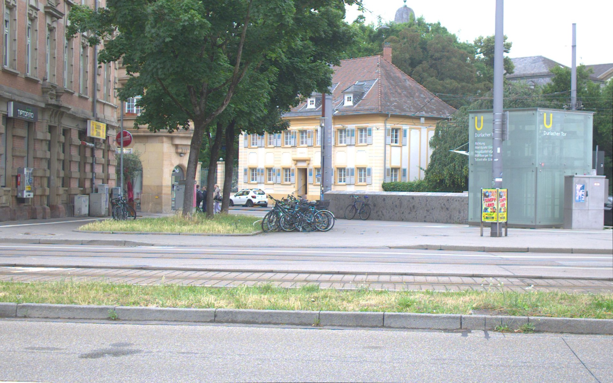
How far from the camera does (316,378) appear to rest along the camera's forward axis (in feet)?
26.2

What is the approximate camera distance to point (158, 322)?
416 inches

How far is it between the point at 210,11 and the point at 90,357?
67.3ft

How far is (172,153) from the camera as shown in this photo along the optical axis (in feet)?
206

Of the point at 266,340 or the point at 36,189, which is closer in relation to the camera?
the point at 266,340

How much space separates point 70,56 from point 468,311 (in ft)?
114

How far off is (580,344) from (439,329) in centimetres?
129

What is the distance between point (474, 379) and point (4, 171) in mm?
28558

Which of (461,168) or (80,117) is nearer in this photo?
(80,117)

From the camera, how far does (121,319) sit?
34.6 ft

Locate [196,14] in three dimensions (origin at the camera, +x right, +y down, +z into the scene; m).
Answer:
(-2.78, -4.44, 28.21)

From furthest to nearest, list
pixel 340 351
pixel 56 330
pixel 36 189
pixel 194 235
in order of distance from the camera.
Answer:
1. pixel 36 189
2. pixel 194 235
3. pixel 56 330
4. pixel 340 351

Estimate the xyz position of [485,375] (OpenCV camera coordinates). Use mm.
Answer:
(1345, 1389, 8132)

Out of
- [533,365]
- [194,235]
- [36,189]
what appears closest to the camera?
[533,365]

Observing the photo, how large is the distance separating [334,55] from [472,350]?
3513 centimetres

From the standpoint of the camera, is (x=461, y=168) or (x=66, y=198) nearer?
(x=66, y=198)

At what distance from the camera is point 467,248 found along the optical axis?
25.2m

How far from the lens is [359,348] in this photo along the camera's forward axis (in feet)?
30.3

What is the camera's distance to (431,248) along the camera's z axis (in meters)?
25.2

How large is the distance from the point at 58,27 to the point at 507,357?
34782mm

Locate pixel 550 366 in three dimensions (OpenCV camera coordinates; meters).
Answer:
(1.93, 1.39, 8.59)

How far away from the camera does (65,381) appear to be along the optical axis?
7.79m

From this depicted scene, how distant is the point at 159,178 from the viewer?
62.9m
